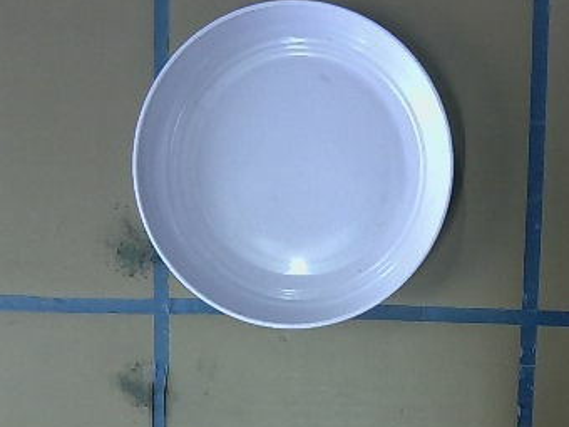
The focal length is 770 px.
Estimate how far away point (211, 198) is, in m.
0.505
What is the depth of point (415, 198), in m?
0.486
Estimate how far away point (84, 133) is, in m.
0.514
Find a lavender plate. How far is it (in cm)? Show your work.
Location: (293, 163)
Edge pixels: (293, 0), (293, 329)
Apparent size = 329 - 0 = 329 px
Actual size ≈ 20.1 cm
Distance = focal length × actual size / apparent size = 770 × 20.1 / 329 = 47.0 cm
